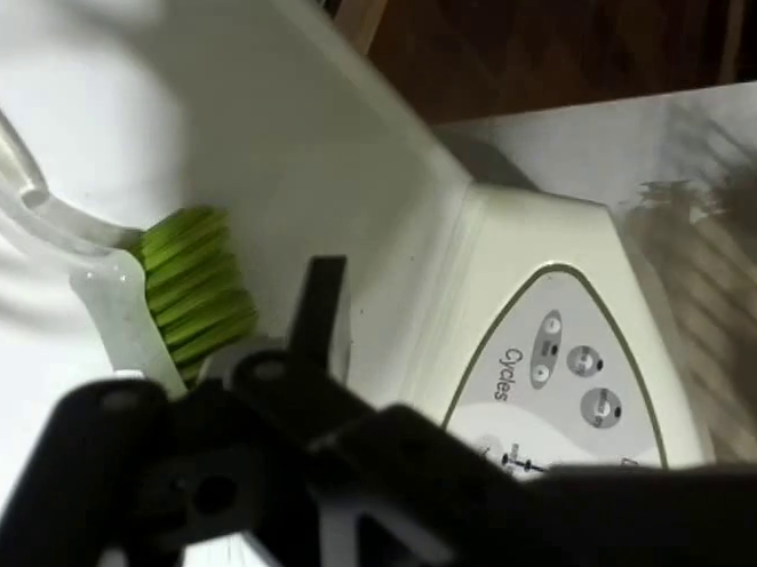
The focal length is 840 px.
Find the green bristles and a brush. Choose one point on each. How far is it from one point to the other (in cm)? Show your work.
Green bristles: pixel (192, 292), depth ≈ 37.2 cm
Brush: pixel (68, 234), depth ≈ 33.6 cm
Gap in the image plane ≈ 4.9 cm
Depth gap = 37.2 − 33.6 = 3.6 cm
Total distance = √(gap in the image plane² + depth gap²) = √(4.9² + 3.6²) = 6.1 cm
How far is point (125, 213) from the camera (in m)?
0.36
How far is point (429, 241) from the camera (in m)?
0.51
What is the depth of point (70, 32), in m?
0.34
